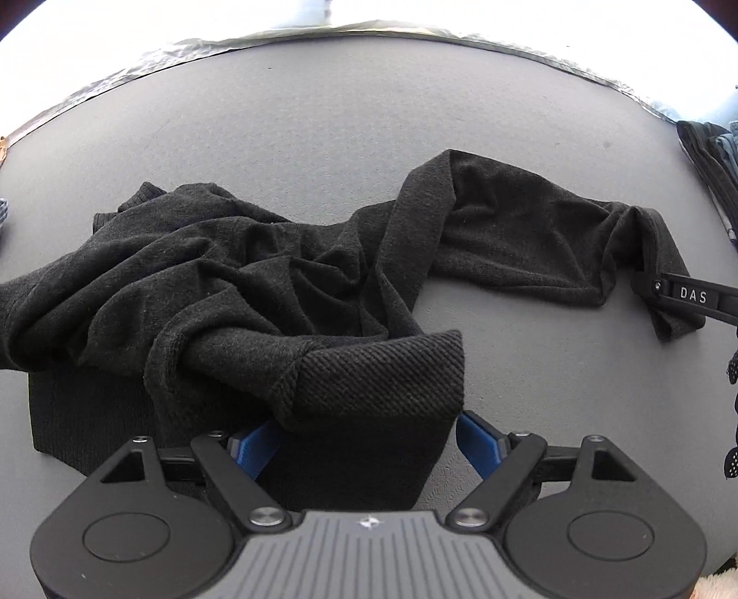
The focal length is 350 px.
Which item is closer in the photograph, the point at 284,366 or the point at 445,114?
the point at 284,366

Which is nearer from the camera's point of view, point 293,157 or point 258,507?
point 258,507

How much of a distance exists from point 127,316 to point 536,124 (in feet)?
1.299

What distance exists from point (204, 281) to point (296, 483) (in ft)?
0.344

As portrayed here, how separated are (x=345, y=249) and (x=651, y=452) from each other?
27.9cm

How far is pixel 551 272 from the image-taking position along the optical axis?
0.729 feet

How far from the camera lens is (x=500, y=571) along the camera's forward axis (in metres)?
0.044

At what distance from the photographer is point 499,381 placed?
0.669 feet

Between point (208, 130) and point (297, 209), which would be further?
point (208, 130)

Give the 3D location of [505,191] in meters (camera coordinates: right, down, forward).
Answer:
(0.101, -0.104, 0.222)

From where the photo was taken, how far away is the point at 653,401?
20.5 centimetres

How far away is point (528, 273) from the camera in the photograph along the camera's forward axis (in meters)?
0.218

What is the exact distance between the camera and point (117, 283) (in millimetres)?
127

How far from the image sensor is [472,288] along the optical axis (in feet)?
0.725

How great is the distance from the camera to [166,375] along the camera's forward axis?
0.109 meters

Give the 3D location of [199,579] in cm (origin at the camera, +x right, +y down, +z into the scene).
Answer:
(-2.7, 4.0, 4.0)

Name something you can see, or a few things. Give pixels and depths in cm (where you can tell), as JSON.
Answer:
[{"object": "grey table", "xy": [323, 120], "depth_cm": 26.4}, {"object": "ribbed cuff", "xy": [383, 373]}, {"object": "black knit sweater", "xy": [240, 286], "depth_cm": 14.5}]

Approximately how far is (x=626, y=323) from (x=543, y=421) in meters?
0.121
